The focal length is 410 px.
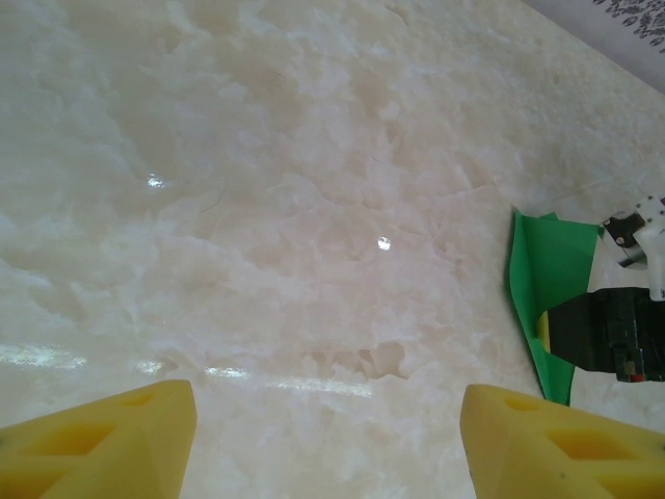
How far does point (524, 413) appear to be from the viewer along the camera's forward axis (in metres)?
0.076

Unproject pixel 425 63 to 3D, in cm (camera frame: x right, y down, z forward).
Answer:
(9.2, -17.5, 37.6)

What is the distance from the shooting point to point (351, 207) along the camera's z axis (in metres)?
0.310

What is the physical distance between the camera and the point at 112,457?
61mm

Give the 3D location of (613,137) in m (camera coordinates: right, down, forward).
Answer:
(0.360, -0.144, 0.506)

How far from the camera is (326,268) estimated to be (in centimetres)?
29.0

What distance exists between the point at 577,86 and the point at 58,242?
56.0 centimetres

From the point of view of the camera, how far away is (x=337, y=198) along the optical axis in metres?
0.305

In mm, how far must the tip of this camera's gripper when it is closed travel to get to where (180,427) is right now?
33

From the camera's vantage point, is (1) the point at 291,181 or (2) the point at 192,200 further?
(1) the point at 291,181

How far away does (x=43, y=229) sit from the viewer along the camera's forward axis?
21.9cm

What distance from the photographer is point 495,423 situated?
0.078 meters

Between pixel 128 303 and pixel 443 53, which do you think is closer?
pixel 128 303

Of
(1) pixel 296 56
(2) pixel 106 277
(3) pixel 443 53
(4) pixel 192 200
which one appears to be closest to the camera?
(2) pixel 106 277

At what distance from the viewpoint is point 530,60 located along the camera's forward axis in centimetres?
45.5

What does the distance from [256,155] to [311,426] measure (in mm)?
185

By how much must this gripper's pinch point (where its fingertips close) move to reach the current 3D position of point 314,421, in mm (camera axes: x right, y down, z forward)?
(-8, 75, 172)

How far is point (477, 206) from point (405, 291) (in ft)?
0.388

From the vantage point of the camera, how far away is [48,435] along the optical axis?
0.068m

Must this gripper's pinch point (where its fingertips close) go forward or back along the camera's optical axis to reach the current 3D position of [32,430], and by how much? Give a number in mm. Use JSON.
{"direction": "back", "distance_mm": 26}

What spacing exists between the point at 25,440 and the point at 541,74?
0.546m

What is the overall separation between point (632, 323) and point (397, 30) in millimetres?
301

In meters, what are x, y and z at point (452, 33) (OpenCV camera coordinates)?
(0.126, -0.218, 0.403)

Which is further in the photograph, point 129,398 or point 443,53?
point 443,53

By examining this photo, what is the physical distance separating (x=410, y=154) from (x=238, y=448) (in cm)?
25.7

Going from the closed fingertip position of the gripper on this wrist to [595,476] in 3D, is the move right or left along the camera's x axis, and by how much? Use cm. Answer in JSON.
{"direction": "right", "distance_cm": 3.8}

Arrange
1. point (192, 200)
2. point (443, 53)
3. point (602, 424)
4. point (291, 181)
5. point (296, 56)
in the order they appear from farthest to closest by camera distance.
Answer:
point (443, 53) > point (296, 56) > point (291, 181) > point (192, 200) > point (602, 424)
